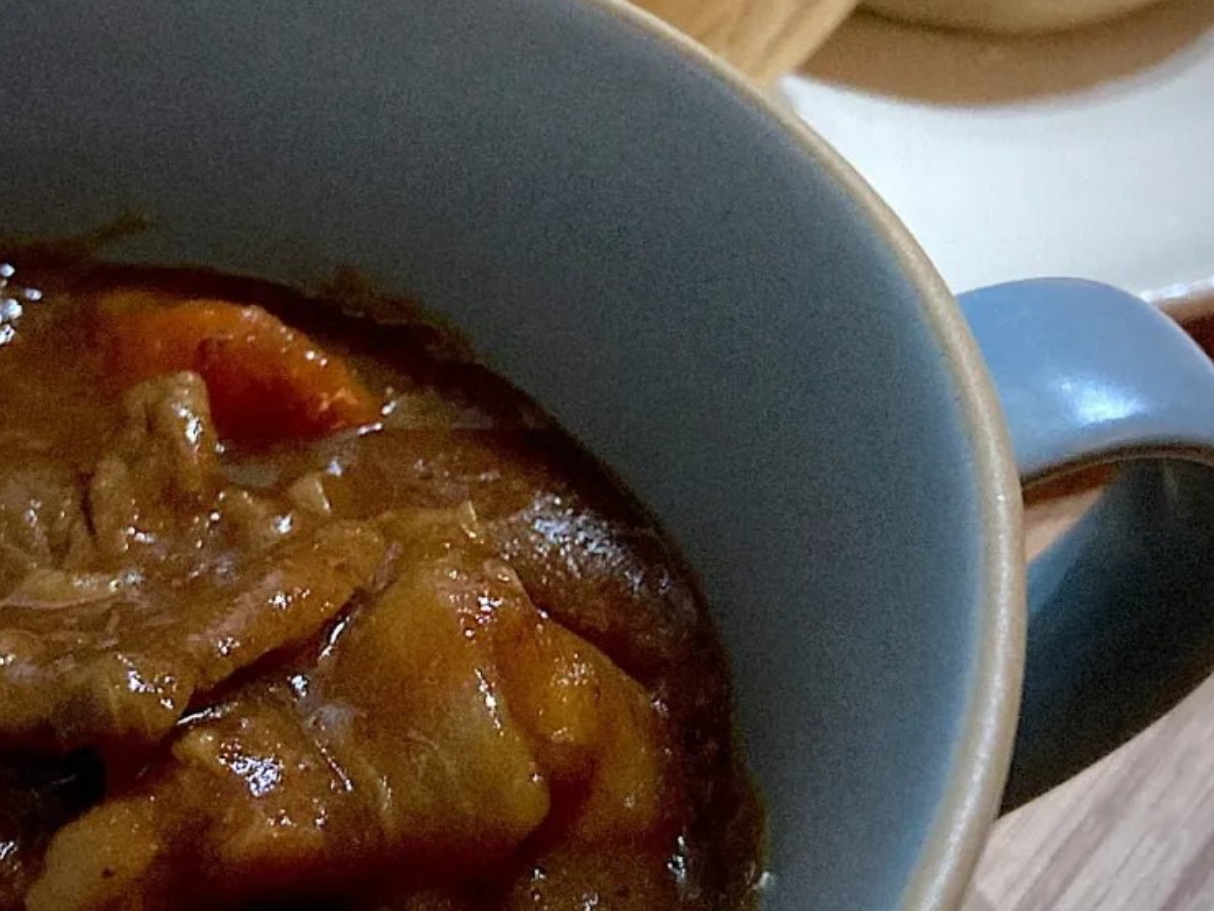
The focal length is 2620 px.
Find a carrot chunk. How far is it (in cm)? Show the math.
Position in the image: (238, 368)
Edges: (100, 312), (376, 421)
Size in pixels = √((376 − 100)² + (421 − 312)²) = 297 px
Physical size ≈ 2.6 cm
Depth = focal length × physical size / size in pixels = 2620 × 2.6 / 297 = 22.9 cm
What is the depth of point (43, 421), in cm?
23.3
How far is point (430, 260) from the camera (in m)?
0.23
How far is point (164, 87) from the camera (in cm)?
23.4
